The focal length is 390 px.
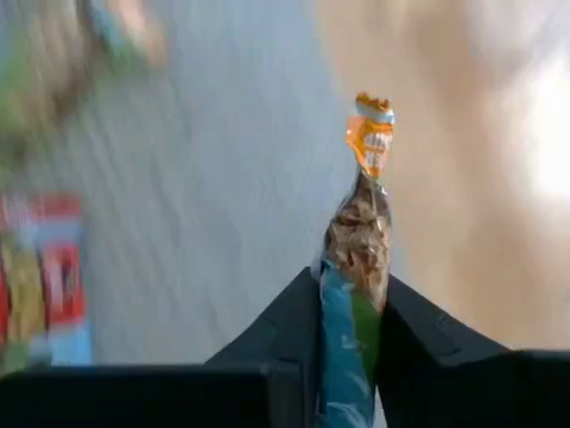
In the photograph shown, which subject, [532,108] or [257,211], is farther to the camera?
[532,108]

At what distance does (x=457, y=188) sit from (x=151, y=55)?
0.546 ft

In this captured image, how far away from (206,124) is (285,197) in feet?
0.160

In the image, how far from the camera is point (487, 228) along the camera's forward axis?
21.0 centimetres

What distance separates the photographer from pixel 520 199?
217 millimetres

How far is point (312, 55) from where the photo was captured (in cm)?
19.0

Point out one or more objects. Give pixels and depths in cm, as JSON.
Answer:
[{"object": "granola bar", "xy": [360, 232], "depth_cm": 7.7}]

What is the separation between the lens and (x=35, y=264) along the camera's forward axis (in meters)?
0.153

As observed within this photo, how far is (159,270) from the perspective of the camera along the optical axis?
0.545 ft

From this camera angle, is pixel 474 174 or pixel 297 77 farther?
pixel 474 174

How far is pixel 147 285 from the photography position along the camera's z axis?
16.5 centimetres

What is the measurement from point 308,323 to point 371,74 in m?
0.162

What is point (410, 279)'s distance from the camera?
0.196 meters

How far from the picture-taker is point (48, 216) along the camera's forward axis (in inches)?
6.16

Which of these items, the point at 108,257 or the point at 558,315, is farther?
the point at 558,315

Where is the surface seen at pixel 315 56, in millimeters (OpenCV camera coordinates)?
(15, -78, 191)

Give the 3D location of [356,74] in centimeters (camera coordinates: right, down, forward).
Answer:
(3.7, -7.1, 19.6)

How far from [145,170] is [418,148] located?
13.6 centimetres
